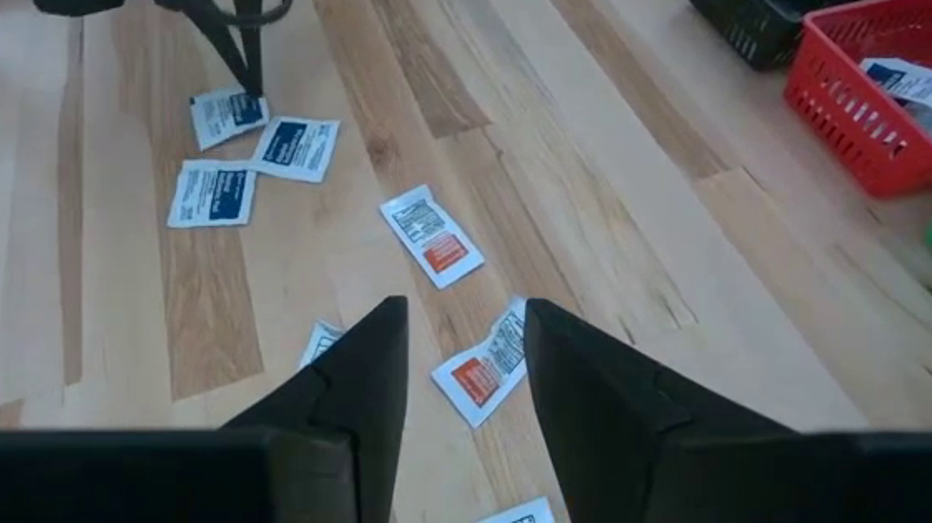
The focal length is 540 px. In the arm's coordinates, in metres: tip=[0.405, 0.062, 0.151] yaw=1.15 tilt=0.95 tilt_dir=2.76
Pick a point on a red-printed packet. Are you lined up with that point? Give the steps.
Red-printed packet: at (442, 249)
Going straight down, the gripper lands at: (458, 465)
Gap right in the image ≈ -0.004 m
Gap up in the image ≈ 0.111 m
Image right, in the arm's axes = (cos(yaw), sin(yaw)) = (cos(1.15), sin(1.15)) = (0.408, 0.913)
Image up, in the arm's axes = (-sin(yaw), cos(yaw)) = (-0.913, 0.408)
Move = gap right × image right + gap up × image up = -0.004 × (0.408, 0.913) + 0.111 × (-0.913, 0.408) = (-0.103, 0.042) m
Target = tip + move = (0.405, 0.062) + (-0.103, 0.042) = (0.302, 0.104) m
Distance to move = √((-0.103)² + 0.042²) = 0.111 m
Lined up (within 0.02 m)? 0.111 ≥ 0.02, so no
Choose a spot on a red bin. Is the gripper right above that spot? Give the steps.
Red bin: at (889, 25)
Going straight down, the gripper lands at: (458, 465)
Gap right in the image ≈ 0.280 m
Gap up in the image ≈ 0.245 m
Image right, in the arm's axes = (cos(yaw), sin(yaw)) = (cos(1.15), sin(1.15)) = (0.408, 0.913)
Image up, in the arm's axes = (-sin(yaw), cos(yaw)) = (-0.913, 0.408)
Move = gap right × image right + gap up × image up = 0.280 × (0.408, 0.913) + 0.245 × (-0.913, 0.408) = (-0.109, 0.356) m
Target = tip + move = (0.405, 0.062) + (-0.109, 0.356) = (0.296, 0.418) m
Distance to move = √((-0.109)² + 0.356²) = 0.372 m
Lined up (within 0.02 m)? 0.372 ≥ 0.02, so no
